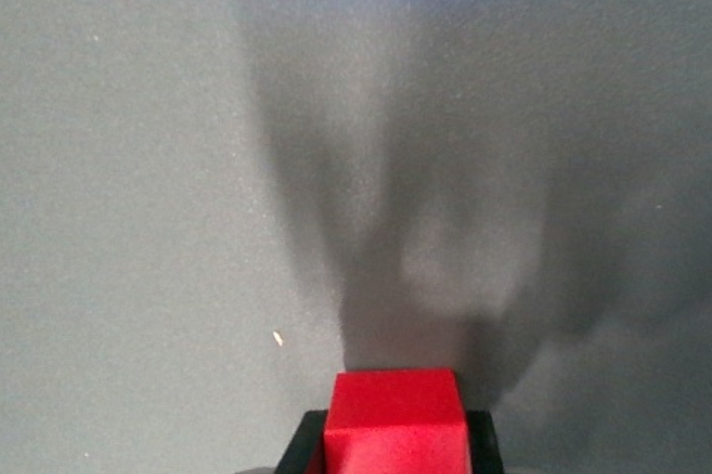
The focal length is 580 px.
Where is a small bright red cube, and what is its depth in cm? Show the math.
Location: (397, 462)
Edges: (326, 465), (470, 457)
Span in pixels = sqrt((470 - 326)^2 + (465 - 457)^2) = 144 px
Real span ≈ 3.5 cm
Depth = focal length * real span / span in pixels = 580 * 3.5 / 144 = 14.1 cm
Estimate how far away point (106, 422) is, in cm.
18.5
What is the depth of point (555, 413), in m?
0.170
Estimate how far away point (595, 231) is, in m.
0.144
